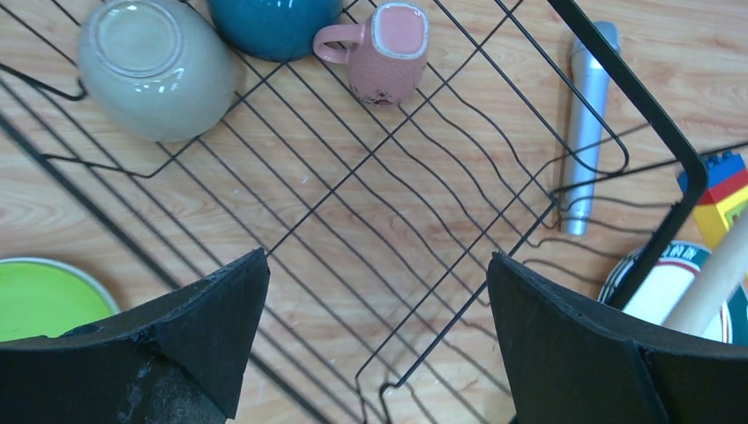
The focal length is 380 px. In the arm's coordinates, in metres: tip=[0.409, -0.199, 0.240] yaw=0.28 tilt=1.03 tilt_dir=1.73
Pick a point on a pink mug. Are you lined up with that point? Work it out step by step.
Pink mug: at (385, 56)
Spot straight below the gripper: (330, 261)
Gap right in the picture ≈ 0.028 m
Gap up in the picture ≈ 0.150 m
Picture right, in the arm's axes = (cos(yaw), sin(yaw)) = (cos(0.28), sin(0.28)) = (0.961, 0.276)
Picture up, in the arm's axes = (-sin(yaw), cos(yaw)) = (-0.276, 0.961)
Move = gap right × picture right + gap up × picture up = 0.028 × (0.961, 0.276) + 0.150 × (-0.276, 0.961) = (-0.014, 0.152) m
Goal = tip + move = (0.409, -0.199) + (-0.014, 0.152) = (0.395, -0.047) m
Length of the move = √((-0.014)² + 0.152²) = 0.153 m
Lined up (within 0.02 m)? 0.153 ≥ 0.02, so no
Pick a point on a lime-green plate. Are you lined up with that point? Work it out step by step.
Lime-green plate: at (56, 299)
Spot straight below the gripper: (330, 261)
Gap right in the picture ≈ -0.224 m
Gap up in the picture ≈ -0.034 m
Picture right, in the arm's axes = (cos(yaw), sin(yaw)) = (cos(0.28), sin(0.28)) = (0.961, 0.276)
Picture up, in the arm's axes = (-sin(yaw), cos(yaw)) = (-0.276, 0.961)
Move = gap right × picture right + gap up × picture up = -0.224 × (0.961, 0.276) + (-0.034) × (-0.276, 0.961) = (-0.206, -0.094) m
Goal = tip + move = (0.409, -0.199) + (-0.206, -0.094) = (0.203, -0.293) m
Length of the move = √((-0.206)² + (-0.094)²) = 0.226 m
Lined up (within 0.02 m)? 0.226 ≥ 0.02, so no
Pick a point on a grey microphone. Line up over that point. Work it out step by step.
Grey microphone: at (590, 77)
Spot straight below the gripper: (330, 261)
Gap right in the picture ≈ 0.270 m
Gap up in the picture ≈ 0.199 m
Picture right, in the arm's axes = (cos(yaw), sin(yaw)) = (cos(0.28), sin(0.28)) = (0.961, 0.276)
Picture up, in the arm's axes = (-sin(yaw), cos(yaw)) = (-0.276, 0.961)
Move = gap right × picture right + gap up × picture up = 0.270 × (0.961, 0.276) + 0.199 × (-0.276, 0.961) = (0.205, 0.266) m
Goal = tip + move = (0.409, -0.199) + (0.205, 0.266) = (0.614, 0.067) m
Length of the move = √(0.205² + 0.266²) = 0.336 m
Already lined up (within 0.02 m)? 0.336 ≥ 0.02, so no
